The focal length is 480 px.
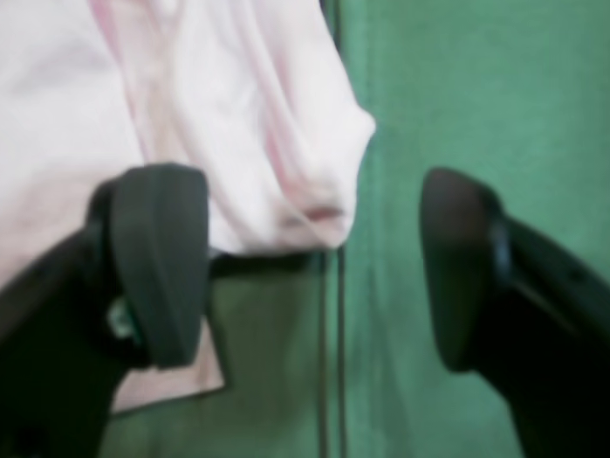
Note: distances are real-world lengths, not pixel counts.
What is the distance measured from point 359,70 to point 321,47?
0.014 meters

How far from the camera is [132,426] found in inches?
6.65

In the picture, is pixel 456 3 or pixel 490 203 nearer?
pixel 490 203

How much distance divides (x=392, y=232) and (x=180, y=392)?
0.303 feet

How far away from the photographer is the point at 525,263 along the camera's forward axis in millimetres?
77

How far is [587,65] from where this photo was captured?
15.1 centimetres

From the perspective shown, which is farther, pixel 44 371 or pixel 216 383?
pixel 216 383

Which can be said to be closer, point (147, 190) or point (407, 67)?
point (147, 190)

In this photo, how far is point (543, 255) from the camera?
0.253ft

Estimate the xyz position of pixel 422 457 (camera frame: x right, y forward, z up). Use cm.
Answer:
(4.1, 16.5, -8.0)

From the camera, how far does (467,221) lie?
86 mm

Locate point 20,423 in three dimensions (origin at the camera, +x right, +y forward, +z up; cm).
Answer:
(-3.9, 6.6, -2.7)

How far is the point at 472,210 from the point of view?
0.085 metres

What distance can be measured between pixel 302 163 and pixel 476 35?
0.227ft

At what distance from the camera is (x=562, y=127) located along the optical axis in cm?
15.3

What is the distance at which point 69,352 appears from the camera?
0.077 m

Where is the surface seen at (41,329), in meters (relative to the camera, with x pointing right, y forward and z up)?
(-0.039, 0.071, -0.015)

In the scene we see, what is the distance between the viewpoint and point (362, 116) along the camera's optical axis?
0.508 ft

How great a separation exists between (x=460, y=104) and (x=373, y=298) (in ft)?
0.228

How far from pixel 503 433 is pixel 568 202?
82 millimetres

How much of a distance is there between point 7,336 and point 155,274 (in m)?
0.024
